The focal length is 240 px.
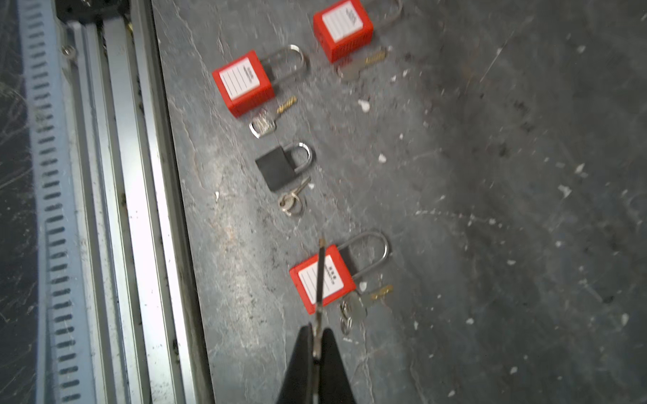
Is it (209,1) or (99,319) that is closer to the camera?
(99,319)

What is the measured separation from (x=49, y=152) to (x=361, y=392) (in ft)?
1.200

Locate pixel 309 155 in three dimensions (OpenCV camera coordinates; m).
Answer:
(-0.014, -0.041, 0.228)

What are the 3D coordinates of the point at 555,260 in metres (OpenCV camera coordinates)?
(0.206, 0.049, 0.223)

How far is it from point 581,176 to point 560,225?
1.89 inches

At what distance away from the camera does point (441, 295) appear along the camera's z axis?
21.9 cm

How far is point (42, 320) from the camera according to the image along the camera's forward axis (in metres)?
0.214

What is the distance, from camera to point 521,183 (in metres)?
0.230

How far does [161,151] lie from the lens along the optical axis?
0.234 metres

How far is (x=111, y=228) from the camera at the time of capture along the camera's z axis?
0.224m

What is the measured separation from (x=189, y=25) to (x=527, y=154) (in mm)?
355

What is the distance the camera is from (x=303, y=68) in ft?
0.792

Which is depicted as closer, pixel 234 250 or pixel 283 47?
pixel 234 250

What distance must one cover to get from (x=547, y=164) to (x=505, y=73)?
90mm

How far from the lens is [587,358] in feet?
0.705

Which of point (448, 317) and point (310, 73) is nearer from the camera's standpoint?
point (448, 317)

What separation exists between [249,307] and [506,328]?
0.229m

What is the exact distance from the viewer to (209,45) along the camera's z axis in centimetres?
24.4

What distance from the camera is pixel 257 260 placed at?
0.222 meters

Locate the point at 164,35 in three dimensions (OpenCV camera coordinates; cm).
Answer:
(-16.5, -16.3, 24.5)

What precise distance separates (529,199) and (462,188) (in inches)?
2.41
